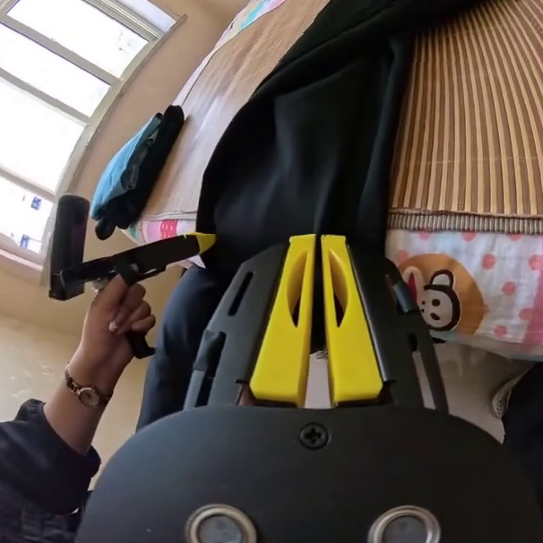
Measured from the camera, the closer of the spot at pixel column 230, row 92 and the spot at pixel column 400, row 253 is the spot at pixel column 400, row 253.
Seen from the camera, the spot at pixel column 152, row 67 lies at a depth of 112.5 cm.
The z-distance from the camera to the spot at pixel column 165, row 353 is 32.1 cm.
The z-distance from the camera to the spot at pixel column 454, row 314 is 12.4 cm.
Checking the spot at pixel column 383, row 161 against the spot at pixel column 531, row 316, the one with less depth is the spot at pixel column 531, row 316.
